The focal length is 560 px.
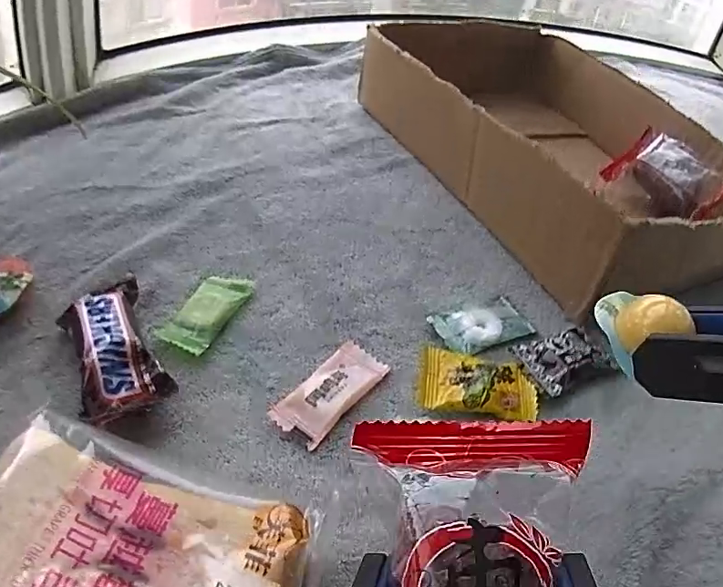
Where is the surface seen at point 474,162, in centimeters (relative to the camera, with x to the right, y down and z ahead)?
(5.7, -7.1, 28.9)

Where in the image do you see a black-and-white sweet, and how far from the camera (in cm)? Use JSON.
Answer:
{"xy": [563, 358], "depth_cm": 22.5}

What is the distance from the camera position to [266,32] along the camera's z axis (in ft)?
1.567

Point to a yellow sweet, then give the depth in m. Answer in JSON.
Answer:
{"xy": [477, 386], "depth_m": 0.209}

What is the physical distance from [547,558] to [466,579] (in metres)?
0.017

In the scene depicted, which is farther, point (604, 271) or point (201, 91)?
point (201, 91)

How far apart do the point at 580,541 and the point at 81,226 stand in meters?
0.288

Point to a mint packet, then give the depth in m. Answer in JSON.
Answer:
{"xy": [479, 324], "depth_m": 0.241}

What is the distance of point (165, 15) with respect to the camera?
1.433ft

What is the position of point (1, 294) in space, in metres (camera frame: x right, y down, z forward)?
(-0.169, -0.010, 0.224)

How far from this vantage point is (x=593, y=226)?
8.83 inches

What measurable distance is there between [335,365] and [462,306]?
6.8 cm

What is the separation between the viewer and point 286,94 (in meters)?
0.416

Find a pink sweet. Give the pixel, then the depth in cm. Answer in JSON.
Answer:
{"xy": [331, 395], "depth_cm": 20.7}

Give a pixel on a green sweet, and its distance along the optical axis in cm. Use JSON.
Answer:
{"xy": [205, 314], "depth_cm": 23.4}

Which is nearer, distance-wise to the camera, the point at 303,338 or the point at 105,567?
the point at 105,567

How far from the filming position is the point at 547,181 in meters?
0.241

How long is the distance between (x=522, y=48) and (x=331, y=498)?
39.8 centimetres

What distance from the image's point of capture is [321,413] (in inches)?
7.93

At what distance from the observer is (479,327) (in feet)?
0.781

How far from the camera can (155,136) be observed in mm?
359

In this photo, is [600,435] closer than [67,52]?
Yes
